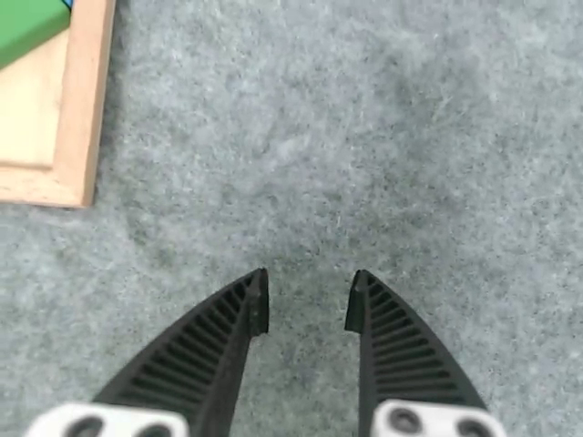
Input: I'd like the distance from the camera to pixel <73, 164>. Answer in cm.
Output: 11.9 cm
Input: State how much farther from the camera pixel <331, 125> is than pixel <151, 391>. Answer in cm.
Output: 6.3 cm
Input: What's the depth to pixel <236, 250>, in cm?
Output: 13.3 cm
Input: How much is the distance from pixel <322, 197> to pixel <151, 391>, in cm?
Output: 8.2 cm
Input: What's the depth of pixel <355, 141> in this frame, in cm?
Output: 14.5 cm
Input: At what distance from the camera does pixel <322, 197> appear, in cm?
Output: 14.1 cm
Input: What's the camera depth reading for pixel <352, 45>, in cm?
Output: 14.8 cm
